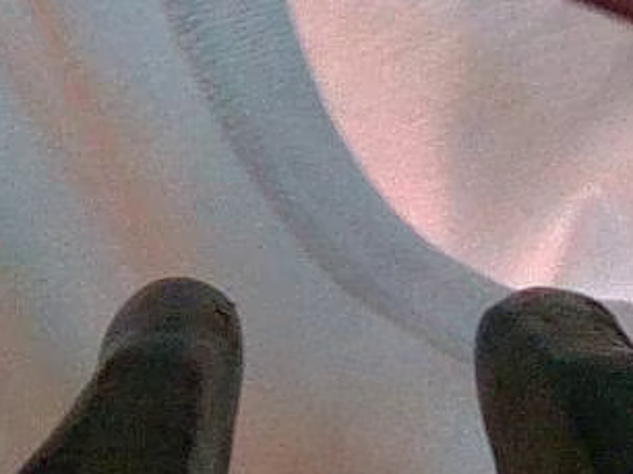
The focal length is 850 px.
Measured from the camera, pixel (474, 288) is 17.8 cm away.
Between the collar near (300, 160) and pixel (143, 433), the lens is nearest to pixel (143, 433).
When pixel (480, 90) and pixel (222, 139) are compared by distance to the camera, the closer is pixel (222, 139).
